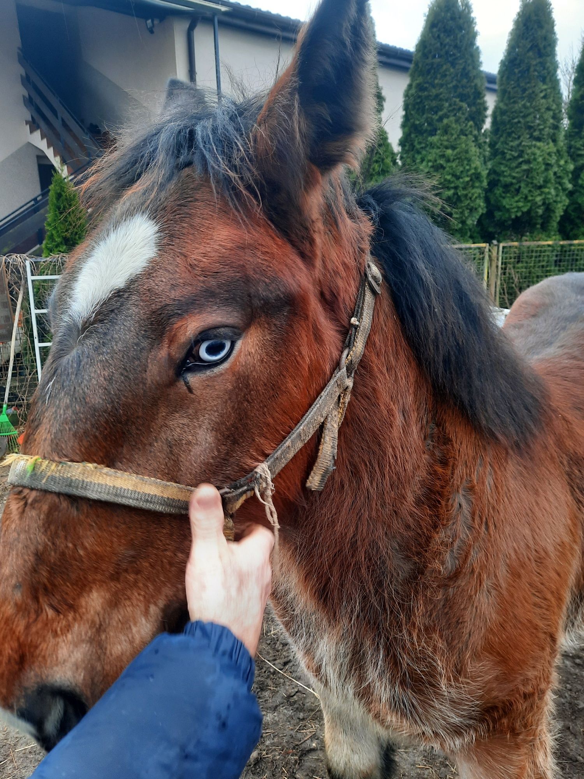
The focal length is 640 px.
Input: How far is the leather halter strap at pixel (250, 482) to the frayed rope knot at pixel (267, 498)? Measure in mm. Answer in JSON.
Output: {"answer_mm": 35}
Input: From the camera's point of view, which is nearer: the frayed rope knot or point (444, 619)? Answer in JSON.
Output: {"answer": "frayed rope knot"}
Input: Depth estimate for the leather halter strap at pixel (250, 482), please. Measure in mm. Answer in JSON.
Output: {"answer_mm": 819}
